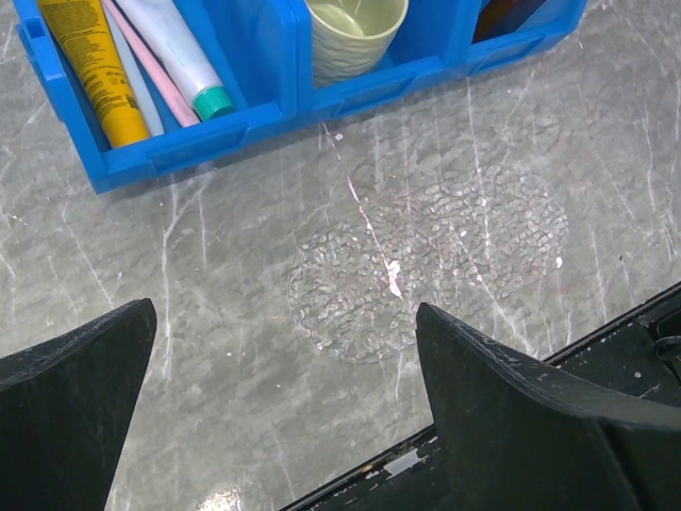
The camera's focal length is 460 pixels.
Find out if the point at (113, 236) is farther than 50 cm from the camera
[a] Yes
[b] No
b
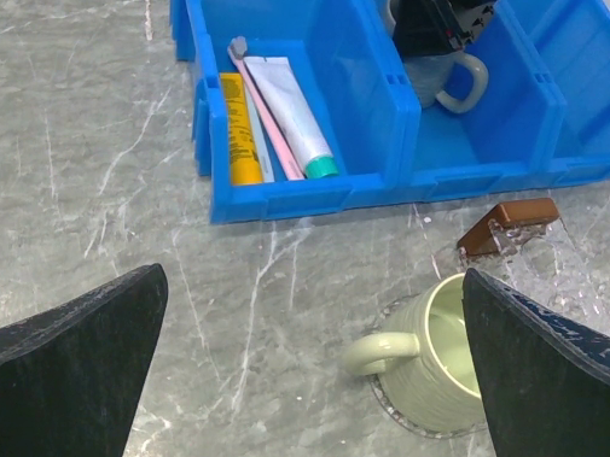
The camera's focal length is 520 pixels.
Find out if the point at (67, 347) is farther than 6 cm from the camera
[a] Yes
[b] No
a
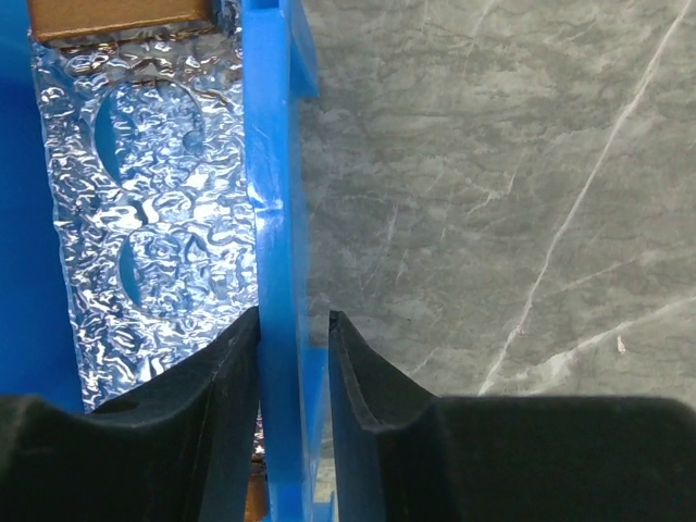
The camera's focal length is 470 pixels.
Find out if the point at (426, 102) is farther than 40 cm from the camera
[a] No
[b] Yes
a
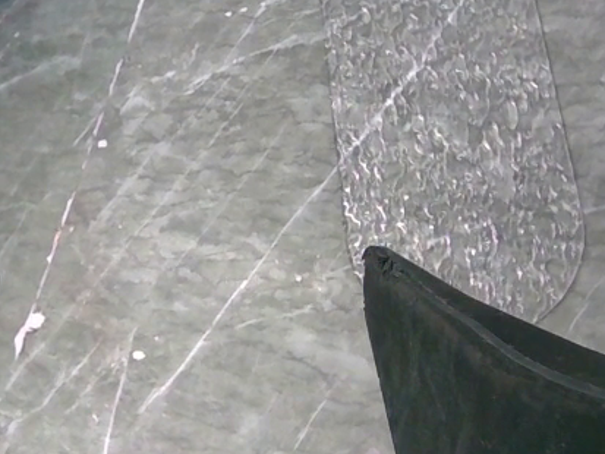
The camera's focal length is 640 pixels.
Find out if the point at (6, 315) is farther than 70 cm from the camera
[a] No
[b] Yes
a
